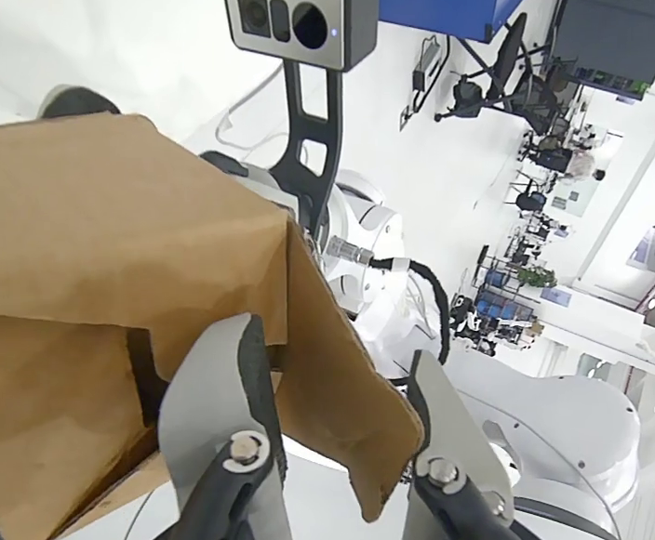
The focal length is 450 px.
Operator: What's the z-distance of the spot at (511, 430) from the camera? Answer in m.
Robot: 0.40 meters
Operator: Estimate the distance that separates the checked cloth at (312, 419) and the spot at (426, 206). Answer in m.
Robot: This photo doesn't show any checked cloth.
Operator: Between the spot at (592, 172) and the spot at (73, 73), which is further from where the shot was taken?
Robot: The spot at (592, 172)
